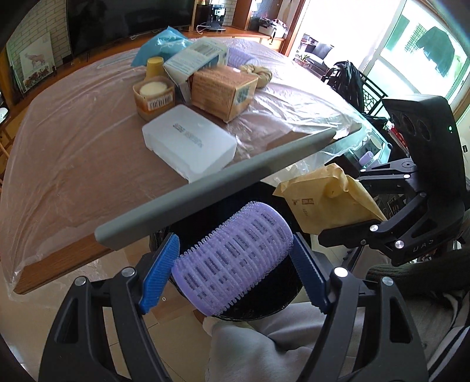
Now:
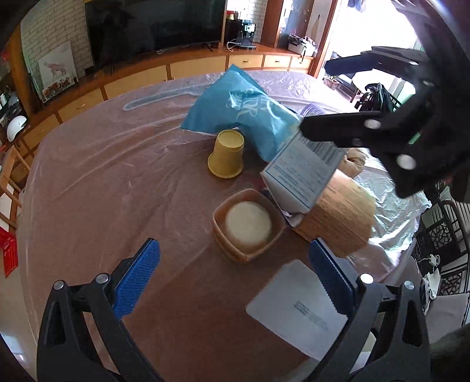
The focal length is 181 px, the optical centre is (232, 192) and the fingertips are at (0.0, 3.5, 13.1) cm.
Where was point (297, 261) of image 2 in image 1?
[180, 105]
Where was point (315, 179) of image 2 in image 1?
[196, 62]
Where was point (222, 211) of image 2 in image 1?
[139, 86]
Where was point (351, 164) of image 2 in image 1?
[255, 75]
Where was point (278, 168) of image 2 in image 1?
[172, 60]
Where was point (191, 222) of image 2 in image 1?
[127, 106]
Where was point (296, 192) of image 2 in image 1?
[181, 68]
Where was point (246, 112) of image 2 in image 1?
[166, 46]
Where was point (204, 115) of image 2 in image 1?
[144, 54]
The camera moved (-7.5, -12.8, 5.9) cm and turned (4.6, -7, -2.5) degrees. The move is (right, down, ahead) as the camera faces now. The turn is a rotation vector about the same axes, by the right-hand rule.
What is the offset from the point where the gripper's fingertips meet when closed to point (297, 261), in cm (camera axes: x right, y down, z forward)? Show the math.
In image 1: (180, 105)
Lens distortion: too large to triangulate
Depth ≈ 11.9 cm
Right of the camera ≈ 4.7 cm
Down from the camera ≈ 5.0 cm
From the fingertips = (right, down, depth) - fingertips = (4.7, 5.0, 11.9) - (0.0, 3.5, 13.1) = (4.7, 1.5, -1.2) cm
Would closing now pinch that exact spot? maybe
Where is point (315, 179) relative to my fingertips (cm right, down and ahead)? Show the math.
In image 1: (196, 62)
Lens distortion: too large to triangulate
Depth ≈ 12.2 cm
Right of the camera ≈ 6.1 cm
Down from the camera ≈ -1.0 cm
From the fingertips = (right, down, depth) - fingertips = (6.1, -1.0, 12.2) - (0.0, 3.5, 13.1) = (6.1, -4.5, -0.9) cm
Would closing now pinch that exact spot? no
